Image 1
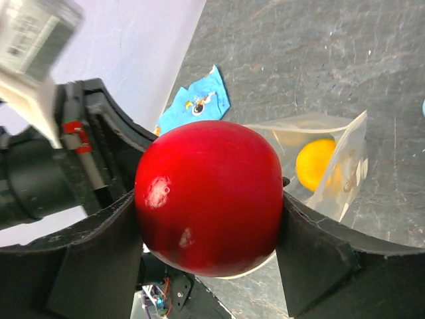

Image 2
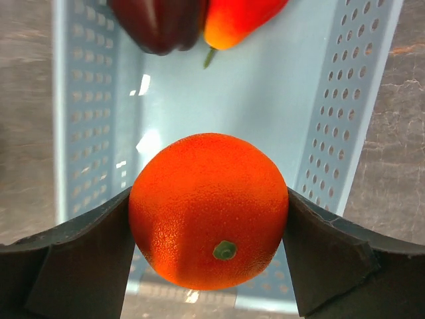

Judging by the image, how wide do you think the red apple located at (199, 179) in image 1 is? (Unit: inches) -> 2.5 in, roughly.
